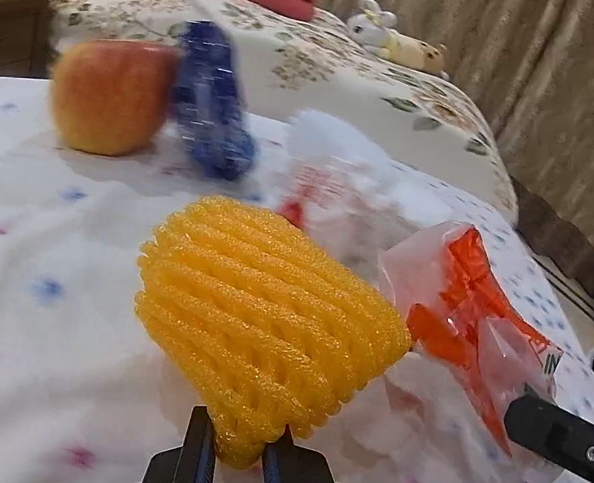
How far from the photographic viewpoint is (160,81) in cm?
22.5

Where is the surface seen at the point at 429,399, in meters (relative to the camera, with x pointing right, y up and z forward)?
(0.066, -0.073, 0.183)

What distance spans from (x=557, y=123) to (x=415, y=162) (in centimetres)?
132.8

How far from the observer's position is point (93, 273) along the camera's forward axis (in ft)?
0.554

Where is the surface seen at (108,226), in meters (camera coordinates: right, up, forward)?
(-0.095, 0.010, 0.196)

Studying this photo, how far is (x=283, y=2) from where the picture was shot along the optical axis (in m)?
1.178

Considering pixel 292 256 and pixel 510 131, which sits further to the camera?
pixel 510 131

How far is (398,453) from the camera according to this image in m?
0.153

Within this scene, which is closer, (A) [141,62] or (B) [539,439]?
(B) [539,439]

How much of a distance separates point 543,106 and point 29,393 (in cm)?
212.7

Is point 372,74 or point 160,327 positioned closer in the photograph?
point 160,327

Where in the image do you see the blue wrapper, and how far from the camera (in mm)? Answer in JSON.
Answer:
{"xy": [215, 102], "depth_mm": 231}

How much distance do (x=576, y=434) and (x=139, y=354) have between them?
0.165 m

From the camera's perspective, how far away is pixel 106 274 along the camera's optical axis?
171 mm

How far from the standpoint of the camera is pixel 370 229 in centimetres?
21.4

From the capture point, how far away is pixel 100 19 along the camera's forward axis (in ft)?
3.223

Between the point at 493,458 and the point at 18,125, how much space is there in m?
0.367

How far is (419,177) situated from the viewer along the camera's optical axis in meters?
0.419

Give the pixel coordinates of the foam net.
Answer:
(267, 335)
